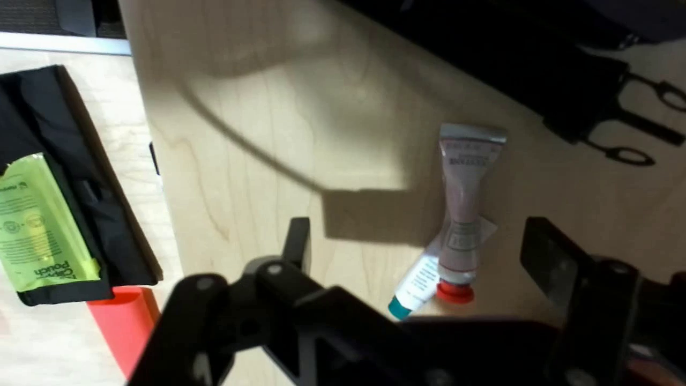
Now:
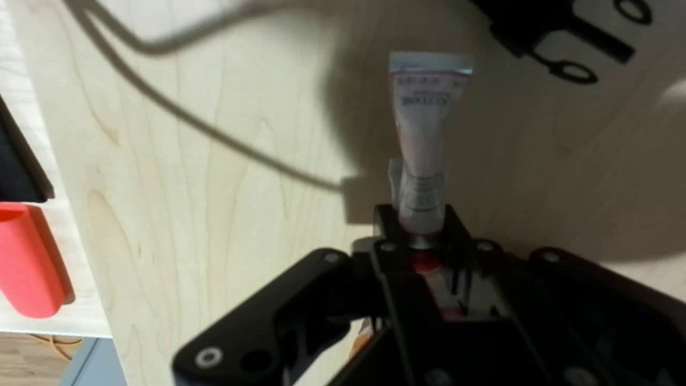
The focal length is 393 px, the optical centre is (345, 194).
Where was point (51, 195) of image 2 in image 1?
[161, 277]
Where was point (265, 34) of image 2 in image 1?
[348, 145]
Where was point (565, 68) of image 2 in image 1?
[620, 153]
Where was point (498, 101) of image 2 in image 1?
[560, 180]
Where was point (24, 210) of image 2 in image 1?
[140, 292]
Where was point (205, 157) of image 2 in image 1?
hidden
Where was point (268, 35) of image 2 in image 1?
[350, 146]
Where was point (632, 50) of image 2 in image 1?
[683, 138]
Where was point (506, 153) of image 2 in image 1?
[574, 225]
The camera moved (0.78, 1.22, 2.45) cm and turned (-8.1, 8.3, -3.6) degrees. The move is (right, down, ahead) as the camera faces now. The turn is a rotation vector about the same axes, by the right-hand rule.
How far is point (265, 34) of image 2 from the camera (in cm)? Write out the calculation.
Same point in image 1: (348, 145)
Lens distortion: small
Without the rotation = (348, 145) rotated by (8.1, -8.3, 3.6) degrees = (295, 85)
Disparity in y = 85 - 34 = 51 px
Pixels from centre = 85 - 194 = -109 px
Depth = (focal length · move down - pixels from centre · move ahead) / disparity = (393 · 1.22 - (-109) · 2.45) / 51 = (479.46 - (-267.05)) / 51 = 746.51 / 51 = 14.6 cm
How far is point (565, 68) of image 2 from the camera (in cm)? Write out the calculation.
Same point in image 1: (620, 153)
Lens distortion: small
Without the rotation = (620, 153) rotated by (8.1, -8.3, 3.6) degrees = (551, 116)
Disparity in y = 116 - 68 = 48 px
Pixels from centre = 116 - 194 = -78 px
Depth = (focal length · move down - pixels from centre · move ahead) / disparity = (393 · 1.22 - (-78) · 2.45) / 48 = (479.46 - (-191.1)) / 48 = 670.56 / 48 = 14.0 cm
